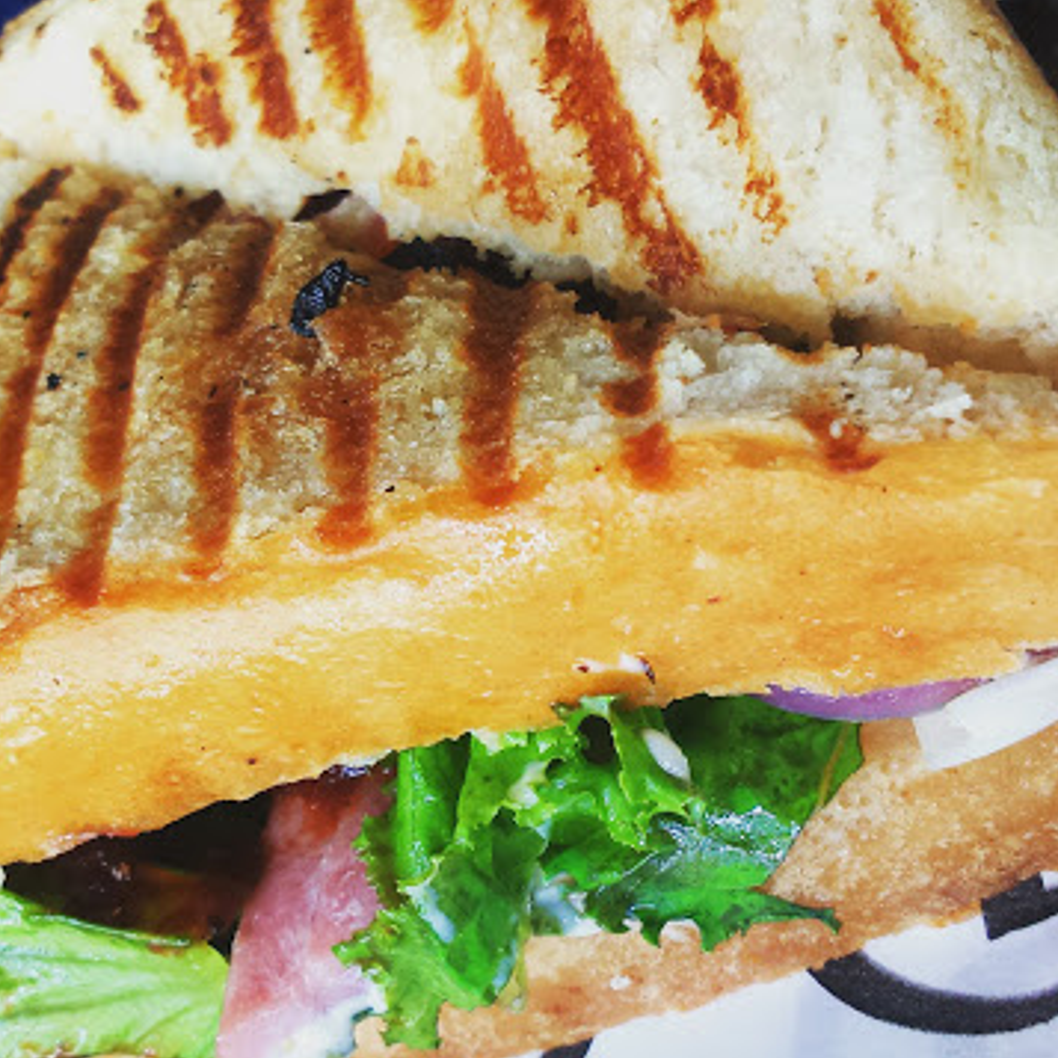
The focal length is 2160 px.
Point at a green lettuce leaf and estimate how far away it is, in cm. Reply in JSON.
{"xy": [582, 840], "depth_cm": 18.8}
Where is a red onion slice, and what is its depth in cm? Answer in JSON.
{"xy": [869, 700], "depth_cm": 18.1}
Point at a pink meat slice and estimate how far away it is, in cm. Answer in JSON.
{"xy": [300, 935], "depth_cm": 20.1}
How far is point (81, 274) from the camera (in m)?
0.188
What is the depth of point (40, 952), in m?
0.202
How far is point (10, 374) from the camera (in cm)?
18.3
